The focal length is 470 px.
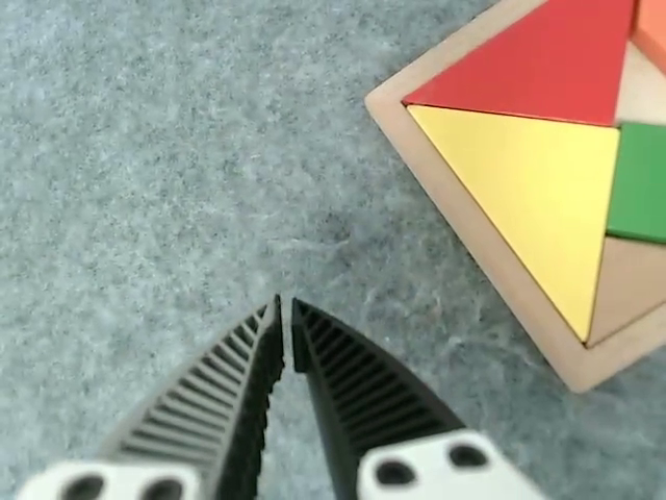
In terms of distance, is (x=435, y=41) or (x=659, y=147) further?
(x=435, y=41)

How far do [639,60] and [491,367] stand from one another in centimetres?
11.4

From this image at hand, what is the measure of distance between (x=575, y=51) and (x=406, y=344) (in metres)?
0.115

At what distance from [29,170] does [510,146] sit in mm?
201

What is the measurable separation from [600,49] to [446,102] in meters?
0.053

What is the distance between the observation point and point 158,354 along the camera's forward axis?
181 millimetres

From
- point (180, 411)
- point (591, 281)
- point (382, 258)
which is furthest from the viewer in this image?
point (382, 258)

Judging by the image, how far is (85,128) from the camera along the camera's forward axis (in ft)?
0.679

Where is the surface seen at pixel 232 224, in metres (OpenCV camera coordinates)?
(-0.039, -0.011, 0.184)

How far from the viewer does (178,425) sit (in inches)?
3.29

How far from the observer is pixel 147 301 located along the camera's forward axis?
0.186 m

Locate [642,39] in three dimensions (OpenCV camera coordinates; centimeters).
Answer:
(10.4, -7.1, 15.7)

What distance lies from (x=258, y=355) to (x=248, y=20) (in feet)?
0.511

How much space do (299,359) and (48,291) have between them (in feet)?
0.437

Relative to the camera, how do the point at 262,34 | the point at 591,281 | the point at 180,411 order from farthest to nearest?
the point at 262,34, the point at 591,281, the point at 180,411

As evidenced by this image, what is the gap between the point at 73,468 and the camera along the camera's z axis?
0.070m

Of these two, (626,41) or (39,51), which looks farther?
(39,51)

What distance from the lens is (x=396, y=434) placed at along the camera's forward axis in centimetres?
8.2

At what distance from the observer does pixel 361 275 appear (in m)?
0.170

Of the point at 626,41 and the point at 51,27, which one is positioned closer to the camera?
the point at 626,41

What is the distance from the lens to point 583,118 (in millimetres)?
155

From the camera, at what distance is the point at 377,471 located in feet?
0.235

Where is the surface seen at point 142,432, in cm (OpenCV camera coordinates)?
(-3.3, 3.1, 8.2)
